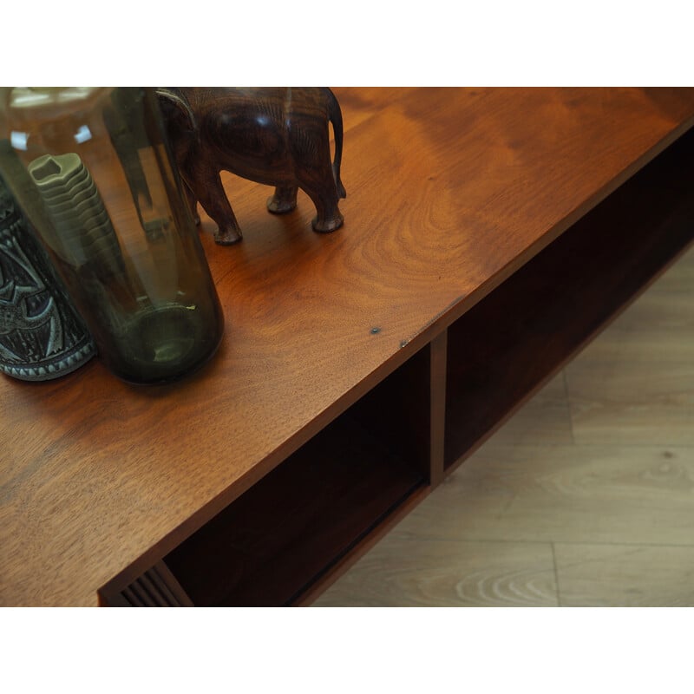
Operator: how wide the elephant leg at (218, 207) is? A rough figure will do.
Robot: 2 centimeters
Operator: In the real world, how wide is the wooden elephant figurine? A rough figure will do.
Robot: 15 centimeters
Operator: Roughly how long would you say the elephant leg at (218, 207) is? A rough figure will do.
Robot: 7 centimeters
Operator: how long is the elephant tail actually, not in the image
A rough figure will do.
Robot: 10 centimeters
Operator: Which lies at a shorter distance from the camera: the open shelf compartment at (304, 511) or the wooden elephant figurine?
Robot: The wooden elephant figurine
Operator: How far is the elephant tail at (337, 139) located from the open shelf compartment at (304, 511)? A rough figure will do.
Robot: 37 centimeters
